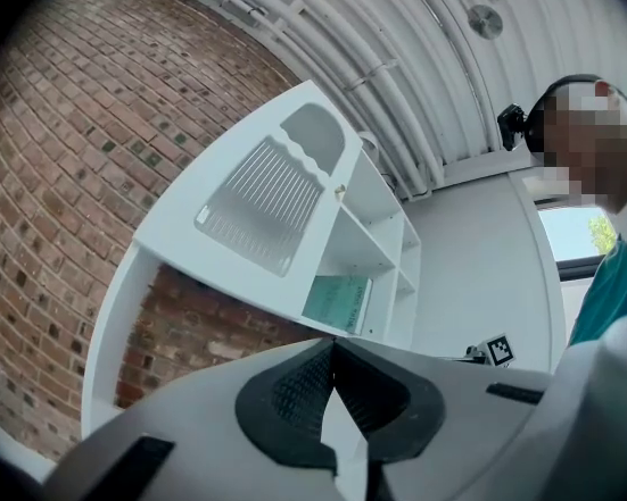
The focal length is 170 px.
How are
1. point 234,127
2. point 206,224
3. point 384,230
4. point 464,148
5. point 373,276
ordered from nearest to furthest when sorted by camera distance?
1. point 206,224
2. point 234,127
3. point 373,276
4. point 384,230
5. point 464,148

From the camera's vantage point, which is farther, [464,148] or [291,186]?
[464,148]

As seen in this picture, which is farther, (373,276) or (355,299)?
(373,276)

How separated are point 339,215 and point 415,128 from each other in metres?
0.96

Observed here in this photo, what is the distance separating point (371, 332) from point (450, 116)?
1.71 metres

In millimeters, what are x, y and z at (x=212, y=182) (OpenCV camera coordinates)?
(-159, -106, 243)

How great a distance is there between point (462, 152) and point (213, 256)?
6.472ft

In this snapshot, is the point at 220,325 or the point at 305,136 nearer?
the point at 305,136

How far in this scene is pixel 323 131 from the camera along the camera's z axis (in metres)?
0.44

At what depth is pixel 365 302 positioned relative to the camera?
44.7 cm

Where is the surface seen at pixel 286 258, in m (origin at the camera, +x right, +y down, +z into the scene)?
(-0.051, 0.015, 0.318)

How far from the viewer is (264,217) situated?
0.30 m

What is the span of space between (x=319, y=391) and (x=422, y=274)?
1315mm

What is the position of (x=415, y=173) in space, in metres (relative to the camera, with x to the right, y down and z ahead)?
(0.779, -0.613, 1.136)

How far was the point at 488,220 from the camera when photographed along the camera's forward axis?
0.90 metres

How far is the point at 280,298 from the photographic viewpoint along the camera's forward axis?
29.2 centimetres

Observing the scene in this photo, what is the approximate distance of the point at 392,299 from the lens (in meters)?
0.59

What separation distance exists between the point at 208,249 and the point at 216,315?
1.188 feet

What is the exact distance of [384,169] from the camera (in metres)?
1.29

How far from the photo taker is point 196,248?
22.0 cm

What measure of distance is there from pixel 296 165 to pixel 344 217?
0.21 m

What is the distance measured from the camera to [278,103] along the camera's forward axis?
1.108 feet

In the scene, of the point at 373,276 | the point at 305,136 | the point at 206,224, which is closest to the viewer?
the point at 206,224
